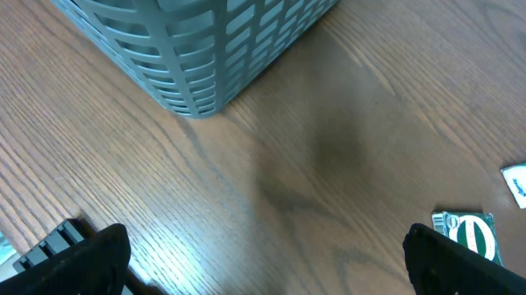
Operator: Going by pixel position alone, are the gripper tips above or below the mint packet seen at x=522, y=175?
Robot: below
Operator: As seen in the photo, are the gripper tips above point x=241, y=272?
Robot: yes
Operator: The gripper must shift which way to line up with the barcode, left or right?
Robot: right
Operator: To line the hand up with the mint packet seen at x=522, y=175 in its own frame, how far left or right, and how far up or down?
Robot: right: 327 mm, down: 124 mm
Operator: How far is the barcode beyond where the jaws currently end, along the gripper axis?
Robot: 195 mm
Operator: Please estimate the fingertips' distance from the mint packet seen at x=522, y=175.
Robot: 419 mm
